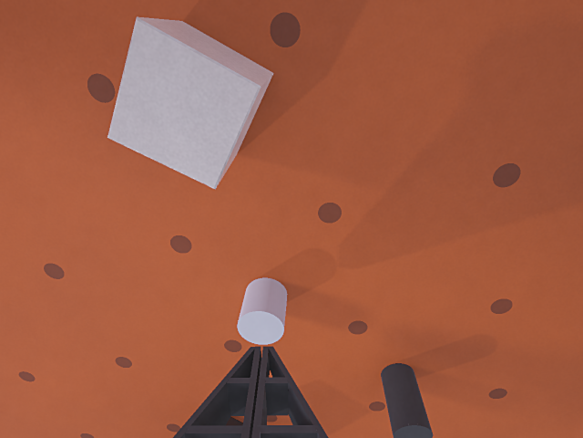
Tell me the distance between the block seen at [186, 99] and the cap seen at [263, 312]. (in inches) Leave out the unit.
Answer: 2.9
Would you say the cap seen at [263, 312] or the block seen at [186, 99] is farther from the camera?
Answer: cap
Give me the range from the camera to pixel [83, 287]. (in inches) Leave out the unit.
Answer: 5.4
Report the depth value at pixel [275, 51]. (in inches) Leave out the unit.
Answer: 3.6
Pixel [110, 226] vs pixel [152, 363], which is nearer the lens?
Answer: pixel [110, 226]
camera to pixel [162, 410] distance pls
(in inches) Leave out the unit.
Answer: 7.0
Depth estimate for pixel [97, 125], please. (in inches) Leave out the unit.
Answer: 4.1
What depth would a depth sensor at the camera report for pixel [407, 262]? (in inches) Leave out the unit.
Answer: 4.8
